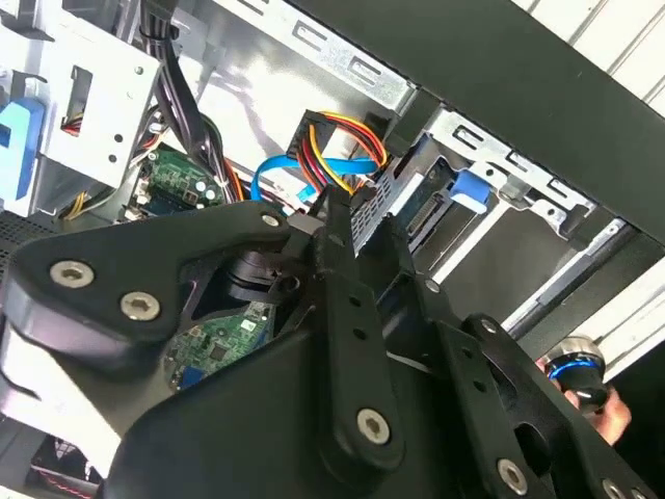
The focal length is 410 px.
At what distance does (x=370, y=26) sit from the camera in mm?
135

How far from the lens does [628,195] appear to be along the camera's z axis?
16.2 centimetres

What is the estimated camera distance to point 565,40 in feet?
0.96

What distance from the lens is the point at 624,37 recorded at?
291 millimetres

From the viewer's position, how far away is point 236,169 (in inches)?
13.61

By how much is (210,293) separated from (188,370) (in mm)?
394

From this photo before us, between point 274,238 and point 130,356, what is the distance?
49 millimetres

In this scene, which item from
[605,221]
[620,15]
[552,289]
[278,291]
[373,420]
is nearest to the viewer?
[373,420]

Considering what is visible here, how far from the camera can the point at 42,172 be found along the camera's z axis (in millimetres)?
184

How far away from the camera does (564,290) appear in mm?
191

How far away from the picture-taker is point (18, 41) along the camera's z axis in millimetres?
146

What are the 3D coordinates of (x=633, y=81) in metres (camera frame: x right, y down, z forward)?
(0.228, -0.125, 0.306)

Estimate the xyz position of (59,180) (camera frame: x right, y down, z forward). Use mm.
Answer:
(-136, -34, 205)

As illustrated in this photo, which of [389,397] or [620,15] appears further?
[620,15]

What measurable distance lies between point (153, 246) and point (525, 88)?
0.13 m

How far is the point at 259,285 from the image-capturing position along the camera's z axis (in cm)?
10.6

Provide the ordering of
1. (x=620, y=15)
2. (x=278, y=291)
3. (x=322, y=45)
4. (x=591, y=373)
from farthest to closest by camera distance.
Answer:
(x=591, y=373), (x=620, y=15), (x=322, y=45), (x=278, y=291)

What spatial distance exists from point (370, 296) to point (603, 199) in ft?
0.41

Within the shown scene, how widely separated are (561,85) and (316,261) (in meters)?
0.11

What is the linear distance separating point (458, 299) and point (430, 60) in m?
0.19

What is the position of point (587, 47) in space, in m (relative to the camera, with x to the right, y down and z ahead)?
(0.186, -0.145, 0.295)

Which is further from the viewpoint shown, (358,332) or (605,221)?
(605,221)

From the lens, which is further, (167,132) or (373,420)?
(167,132)
